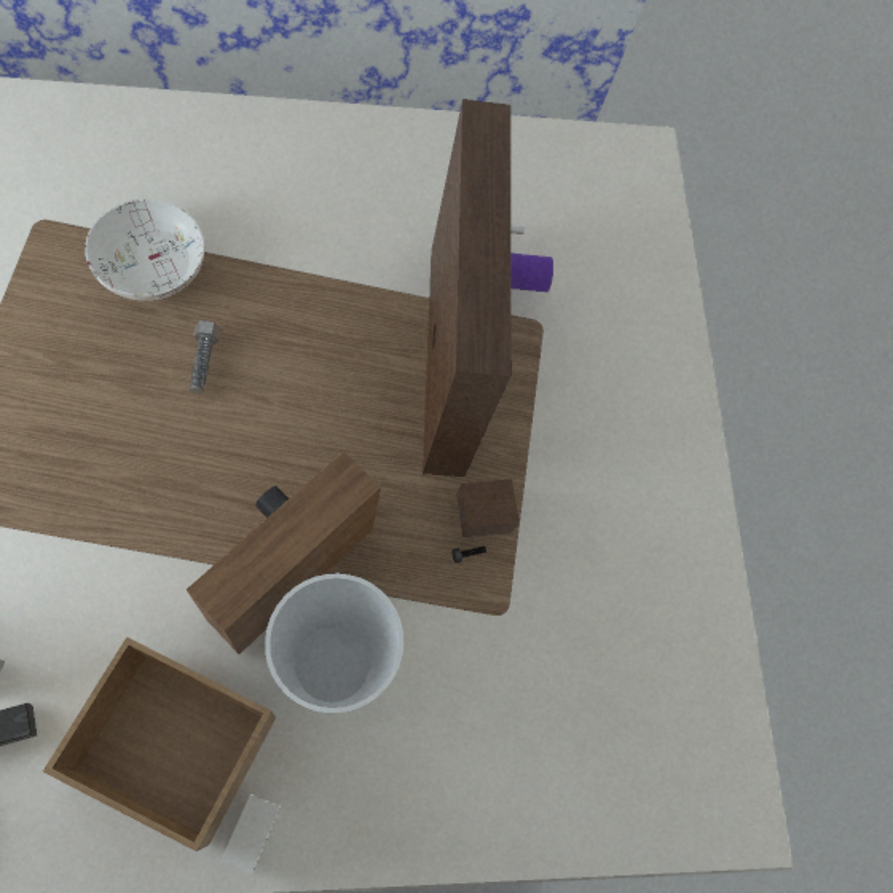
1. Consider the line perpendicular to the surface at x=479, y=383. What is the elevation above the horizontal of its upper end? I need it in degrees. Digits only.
0
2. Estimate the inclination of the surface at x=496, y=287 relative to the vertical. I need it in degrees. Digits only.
90
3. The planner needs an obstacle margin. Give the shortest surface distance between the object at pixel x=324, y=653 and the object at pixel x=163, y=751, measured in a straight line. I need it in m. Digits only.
0.017
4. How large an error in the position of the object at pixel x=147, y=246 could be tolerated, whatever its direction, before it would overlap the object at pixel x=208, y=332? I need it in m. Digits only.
0.031
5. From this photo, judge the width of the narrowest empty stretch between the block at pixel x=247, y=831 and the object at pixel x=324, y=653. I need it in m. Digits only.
0.069
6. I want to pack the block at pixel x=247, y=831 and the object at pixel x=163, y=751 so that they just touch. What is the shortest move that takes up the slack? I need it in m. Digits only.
0.010
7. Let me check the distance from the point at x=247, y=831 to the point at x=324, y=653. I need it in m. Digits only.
0.129
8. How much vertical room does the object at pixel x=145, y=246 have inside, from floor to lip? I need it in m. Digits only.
0.021
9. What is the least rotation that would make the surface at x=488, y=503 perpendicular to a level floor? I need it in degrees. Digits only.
90
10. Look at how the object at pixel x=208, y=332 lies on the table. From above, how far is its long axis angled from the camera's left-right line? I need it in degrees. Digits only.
86
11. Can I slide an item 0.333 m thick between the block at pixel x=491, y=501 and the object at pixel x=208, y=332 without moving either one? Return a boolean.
False
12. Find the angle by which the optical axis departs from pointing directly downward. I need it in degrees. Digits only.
23
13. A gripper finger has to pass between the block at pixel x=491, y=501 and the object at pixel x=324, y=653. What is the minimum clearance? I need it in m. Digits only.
0.107
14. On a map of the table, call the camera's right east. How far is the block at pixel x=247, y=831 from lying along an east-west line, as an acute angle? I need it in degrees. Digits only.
69
